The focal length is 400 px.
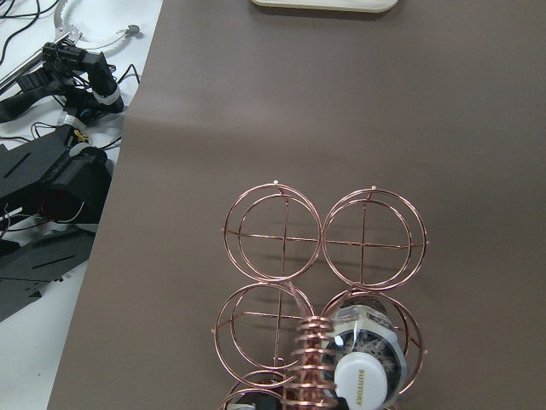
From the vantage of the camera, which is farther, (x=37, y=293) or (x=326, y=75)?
(x=37, y=293)

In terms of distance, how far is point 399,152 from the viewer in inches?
19.61

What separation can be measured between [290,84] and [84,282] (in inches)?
14.67

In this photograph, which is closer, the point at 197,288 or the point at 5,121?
the point at 197,288

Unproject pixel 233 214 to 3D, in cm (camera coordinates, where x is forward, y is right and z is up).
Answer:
(50.3, -5.1, -1.0)

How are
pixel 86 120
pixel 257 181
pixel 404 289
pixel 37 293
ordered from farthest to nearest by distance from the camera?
pixel 86 120, pixel 37 293, pixel 257 181, pixel 404 289

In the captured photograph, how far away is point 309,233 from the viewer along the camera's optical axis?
0.488m

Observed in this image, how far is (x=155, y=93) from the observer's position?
1.819 feet

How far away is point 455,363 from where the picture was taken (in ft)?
1.436

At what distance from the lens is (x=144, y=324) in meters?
0.484

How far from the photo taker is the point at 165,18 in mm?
582

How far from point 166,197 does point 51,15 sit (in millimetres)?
483

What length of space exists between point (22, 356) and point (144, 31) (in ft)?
1.872

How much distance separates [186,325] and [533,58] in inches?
21.77

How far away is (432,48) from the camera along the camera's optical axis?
526mm

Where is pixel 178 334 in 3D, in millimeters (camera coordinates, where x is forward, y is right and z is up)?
(477, -114, -153)

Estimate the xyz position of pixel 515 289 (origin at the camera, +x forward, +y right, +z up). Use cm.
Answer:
(44.8, 27.4, -9.3)

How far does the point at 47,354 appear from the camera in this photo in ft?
1.975

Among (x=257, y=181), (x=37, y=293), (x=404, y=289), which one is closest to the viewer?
(x=404, y=289)

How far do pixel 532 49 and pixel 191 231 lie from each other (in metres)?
0.499

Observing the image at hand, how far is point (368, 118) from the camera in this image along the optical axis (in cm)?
51.3

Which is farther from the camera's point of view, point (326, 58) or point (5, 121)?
point (5, 121)

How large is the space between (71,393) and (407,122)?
532 millimetres
